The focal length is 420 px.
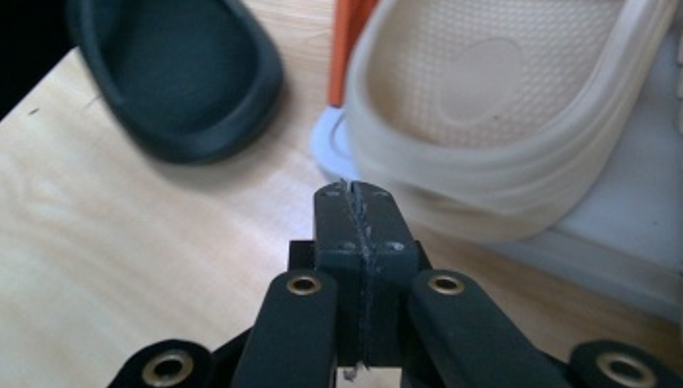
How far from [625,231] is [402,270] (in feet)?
0.33

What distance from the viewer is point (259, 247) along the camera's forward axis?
18.2 cm

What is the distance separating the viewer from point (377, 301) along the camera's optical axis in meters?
0.08

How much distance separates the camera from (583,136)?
0.352ft

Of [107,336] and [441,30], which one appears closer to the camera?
[441,30]

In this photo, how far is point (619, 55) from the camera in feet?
0.35

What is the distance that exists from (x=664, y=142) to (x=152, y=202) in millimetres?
218

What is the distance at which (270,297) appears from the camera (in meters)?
0.07

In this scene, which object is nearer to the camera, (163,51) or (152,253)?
(152,253)

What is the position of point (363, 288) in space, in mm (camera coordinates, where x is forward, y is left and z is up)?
(79, -4, -18)

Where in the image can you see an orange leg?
(357, 12)

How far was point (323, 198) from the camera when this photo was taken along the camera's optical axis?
0.331 feet

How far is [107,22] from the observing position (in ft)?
0.86

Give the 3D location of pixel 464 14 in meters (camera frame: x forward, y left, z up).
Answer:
(0.151, -0.043, 0.063)

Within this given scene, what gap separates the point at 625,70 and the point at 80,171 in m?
0.26

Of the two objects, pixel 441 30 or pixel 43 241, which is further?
pixel 43 241

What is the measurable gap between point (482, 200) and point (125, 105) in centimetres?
18.5

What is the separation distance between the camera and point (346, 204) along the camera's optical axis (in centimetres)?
9.7
